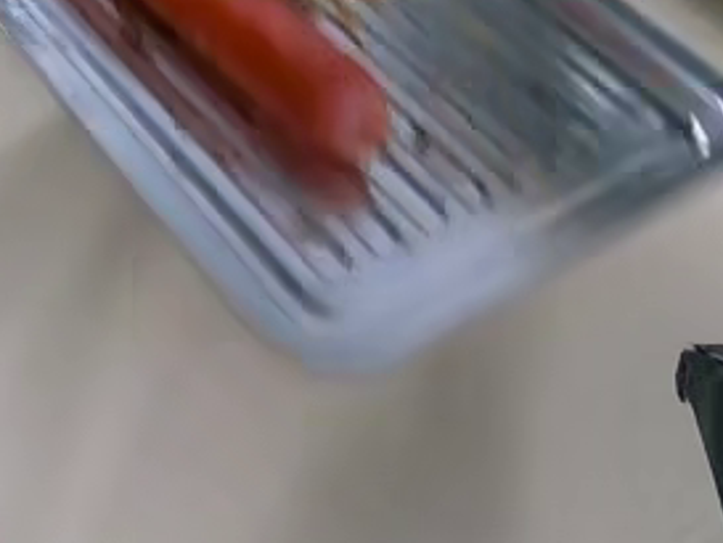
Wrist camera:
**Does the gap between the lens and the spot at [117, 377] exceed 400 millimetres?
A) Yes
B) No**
B

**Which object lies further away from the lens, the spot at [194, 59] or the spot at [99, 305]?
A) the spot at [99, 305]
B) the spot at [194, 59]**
A

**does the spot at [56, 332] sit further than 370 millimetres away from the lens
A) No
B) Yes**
A

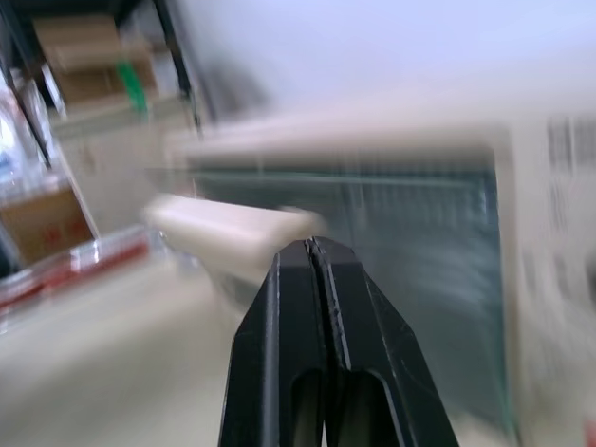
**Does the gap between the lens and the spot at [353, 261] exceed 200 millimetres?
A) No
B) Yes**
A

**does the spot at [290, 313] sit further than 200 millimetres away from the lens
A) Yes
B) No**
B

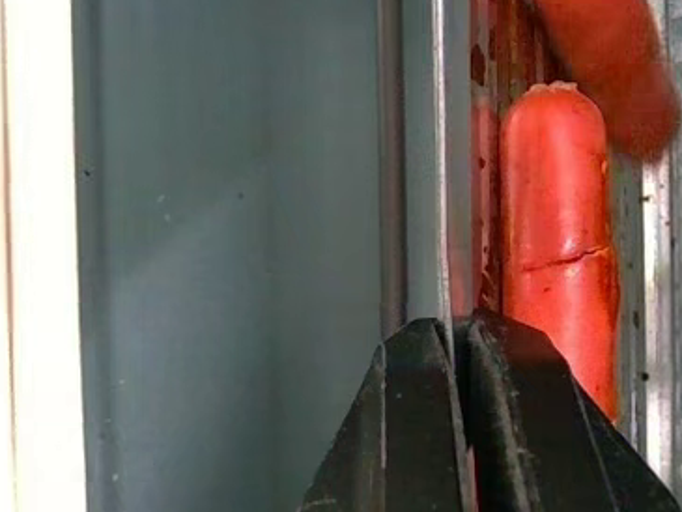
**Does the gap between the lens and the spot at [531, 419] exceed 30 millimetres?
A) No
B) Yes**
B

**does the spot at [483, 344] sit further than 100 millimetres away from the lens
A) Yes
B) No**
B

